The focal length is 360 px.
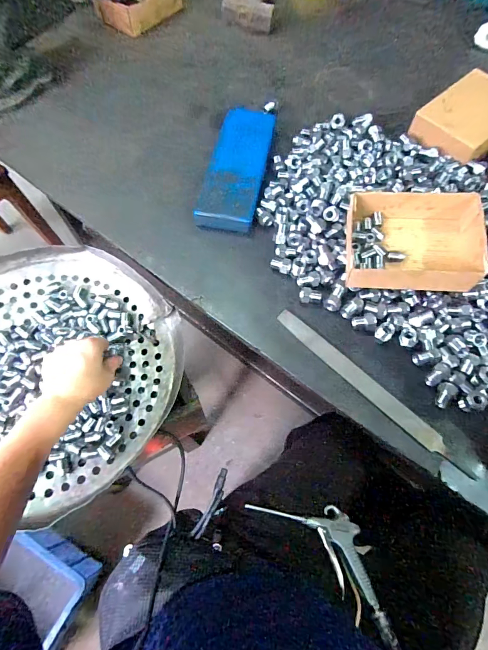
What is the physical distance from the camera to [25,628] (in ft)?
0.929

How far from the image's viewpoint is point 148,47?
75.1cm

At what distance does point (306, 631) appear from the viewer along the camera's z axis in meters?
0.436

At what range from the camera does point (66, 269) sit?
0.572 meters

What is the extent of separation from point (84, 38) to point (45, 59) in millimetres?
108

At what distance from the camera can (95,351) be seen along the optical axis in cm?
44.0

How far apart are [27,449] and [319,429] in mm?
448

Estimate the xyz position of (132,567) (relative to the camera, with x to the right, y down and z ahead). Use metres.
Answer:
(-0.147, 0.319, 0.468)

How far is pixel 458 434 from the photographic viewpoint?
433mm

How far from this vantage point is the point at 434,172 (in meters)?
0.568

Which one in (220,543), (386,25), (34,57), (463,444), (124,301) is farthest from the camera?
(386,25)

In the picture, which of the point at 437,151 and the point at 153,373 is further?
the point at 437,151

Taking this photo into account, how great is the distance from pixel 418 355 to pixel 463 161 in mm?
355

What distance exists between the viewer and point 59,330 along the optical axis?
53.0 cm

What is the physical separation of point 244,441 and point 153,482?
10.40 inches

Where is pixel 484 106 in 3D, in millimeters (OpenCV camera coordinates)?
(403, -367, 595)

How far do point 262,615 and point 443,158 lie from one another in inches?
28.53

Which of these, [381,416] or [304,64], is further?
[304,64]

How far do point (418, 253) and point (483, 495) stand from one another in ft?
1.004

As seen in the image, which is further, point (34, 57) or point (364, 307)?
point (34, 57)

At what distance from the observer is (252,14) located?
758mm

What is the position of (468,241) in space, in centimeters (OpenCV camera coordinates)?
(28.6, -10.6, 45.1)

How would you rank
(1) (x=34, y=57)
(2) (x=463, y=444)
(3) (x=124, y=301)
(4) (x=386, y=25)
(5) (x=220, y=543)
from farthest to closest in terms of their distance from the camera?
(4) (x=386, y=25)
(1) (x=34, y=57)
(3) (x=124, y=301)
(5) (x=220, y=543)
(2) (x=463, y=444)
